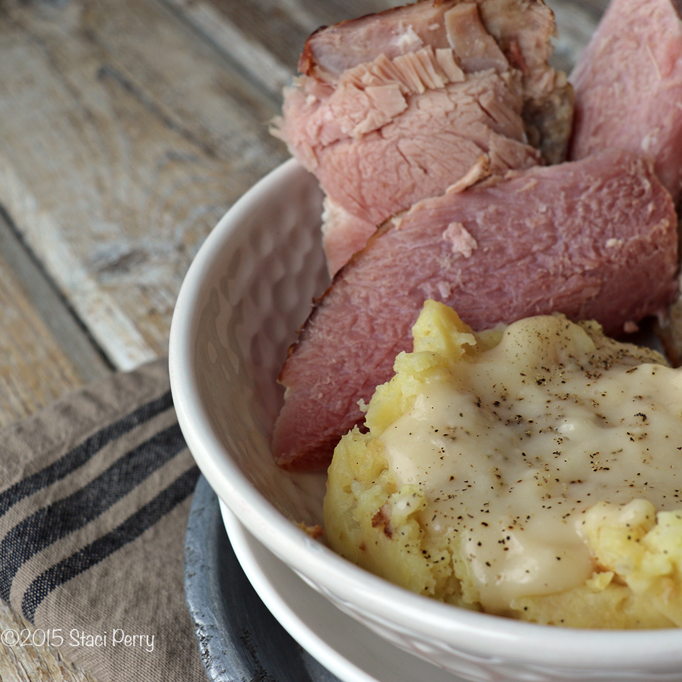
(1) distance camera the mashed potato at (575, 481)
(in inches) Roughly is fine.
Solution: about 9 inches
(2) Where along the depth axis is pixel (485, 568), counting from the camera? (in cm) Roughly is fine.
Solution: about 21 centimeters
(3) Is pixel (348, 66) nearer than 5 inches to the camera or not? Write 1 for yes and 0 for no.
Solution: 0
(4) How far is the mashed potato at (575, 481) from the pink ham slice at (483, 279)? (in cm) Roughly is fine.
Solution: about 7 centimeters
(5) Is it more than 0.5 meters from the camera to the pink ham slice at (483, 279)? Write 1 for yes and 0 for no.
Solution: 0
